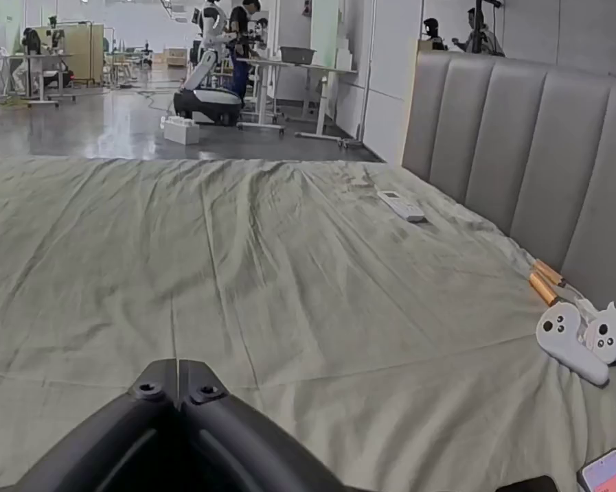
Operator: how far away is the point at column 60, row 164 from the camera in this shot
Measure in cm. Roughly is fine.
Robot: 81 centimetres
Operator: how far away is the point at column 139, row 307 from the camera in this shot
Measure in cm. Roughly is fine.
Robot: 42 centimetres
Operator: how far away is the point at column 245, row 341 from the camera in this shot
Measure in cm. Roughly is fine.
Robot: 41 centimetres
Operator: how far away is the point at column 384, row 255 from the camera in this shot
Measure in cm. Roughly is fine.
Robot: 64 centimetres
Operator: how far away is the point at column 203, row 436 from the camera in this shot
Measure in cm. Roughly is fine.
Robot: 7 centimetres
